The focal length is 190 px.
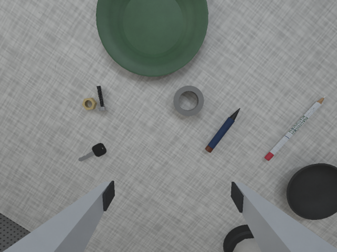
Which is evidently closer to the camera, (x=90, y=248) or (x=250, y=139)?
(x=250, y=139)

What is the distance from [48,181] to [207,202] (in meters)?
0.297

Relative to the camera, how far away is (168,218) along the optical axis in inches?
14.10

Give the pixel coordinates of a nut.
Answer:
(86, 105)

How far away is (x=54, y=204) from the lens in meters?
0.359

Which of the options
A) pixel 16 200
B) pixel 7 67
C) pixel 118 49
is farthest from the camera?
pixel 16 200

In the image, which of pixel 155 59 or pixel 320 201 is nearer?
pixel 155 59

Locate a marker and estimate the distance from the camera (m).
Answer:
(222,131), 0.318 m

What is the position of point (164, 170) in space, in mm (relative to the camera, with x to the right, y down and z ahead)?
(-7, 80, 343)

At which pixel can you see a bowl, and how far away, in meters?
(314, 192), 0.339 meters

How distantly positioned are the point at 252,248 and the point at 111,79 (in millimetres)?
368

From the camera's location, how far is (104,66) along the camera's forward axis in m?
0.317

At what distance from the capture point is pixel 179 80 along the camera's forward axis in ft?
1.043

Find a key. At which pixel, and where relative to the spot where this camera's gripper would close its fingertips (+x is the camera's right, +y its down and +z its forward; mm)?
(95, 152), offset (-132, 4, 210)

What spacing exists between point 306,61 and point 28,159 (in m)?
0.508

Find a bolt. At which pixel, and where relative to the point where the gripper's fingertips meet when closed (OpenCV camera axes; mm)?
[101,99], offset (-114, -86, 189)

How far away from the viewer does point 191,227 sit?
0.360 metres

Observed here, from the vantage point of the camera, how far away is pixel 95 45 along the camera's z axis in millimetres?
312

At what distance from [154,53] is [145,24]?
0.155 feet

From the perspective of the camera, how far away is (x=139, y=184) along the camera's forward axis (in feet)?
1.145

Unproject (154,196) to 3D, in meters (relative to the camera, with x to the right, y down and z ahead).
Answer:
(-0.026, 0.131, 0.352)

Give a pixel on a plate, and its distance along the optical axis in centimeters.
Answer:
(152, 33), 30.4 centimeters

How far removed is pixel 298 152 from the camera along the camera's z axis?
332mm
